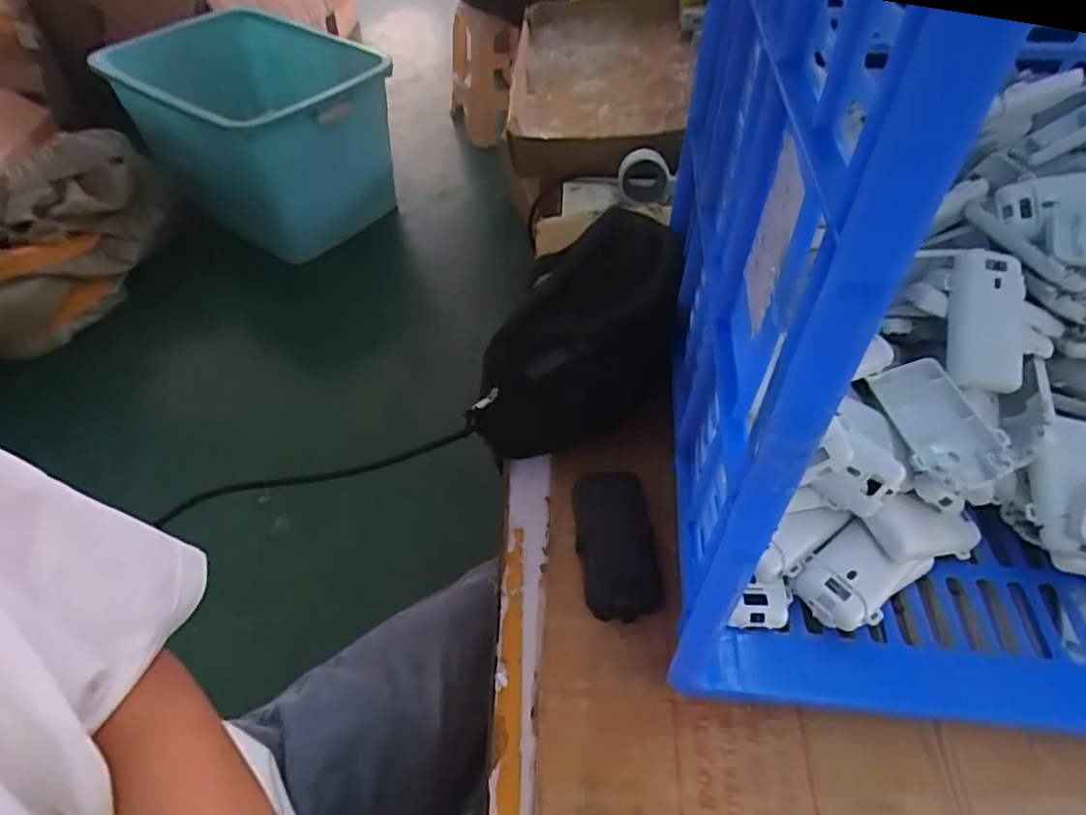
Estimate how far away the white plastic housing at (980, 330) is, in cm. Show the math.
Edges: (988, 251), (984, 390)
Real span ≈ 9.3 cm
Apparent span = √((988 - 984)² + (390 - 251)²) = 139 px
Focal length ≈ 640 px
Depth = focal length × real span / apparent span = 640 × 9.3 / 139 = 42.8 cm
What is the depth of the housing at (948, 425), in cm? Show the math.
Edges: (885, 370), (992, 485)
Real span ≈ 10.2 cm
Apparent span = √((992 - 885)² + (485 - 370)²) = 157 px
Depth = focal length × real span / apparent span = 640 × 10.2 / 157 = 41.6 cm
